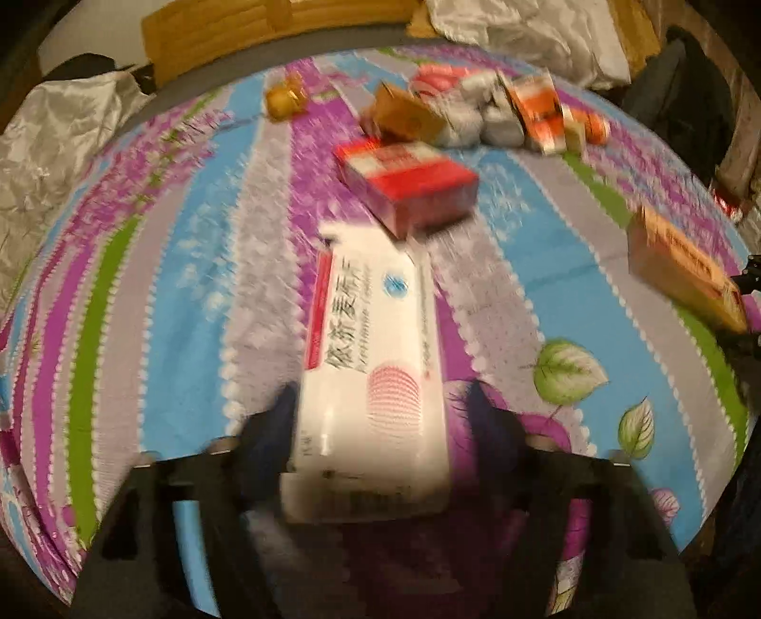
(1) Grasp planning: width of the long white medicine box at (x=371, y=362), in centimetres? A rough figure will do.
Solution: 5
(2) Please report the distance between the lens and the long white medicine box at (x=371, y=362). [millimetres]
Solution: 102
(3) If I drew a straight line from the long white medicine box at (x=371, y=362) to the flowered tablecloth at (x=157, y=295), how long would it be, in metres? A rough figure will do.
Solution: 0.16
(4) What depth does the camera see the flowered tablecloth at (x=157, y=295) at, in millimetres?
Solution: 154
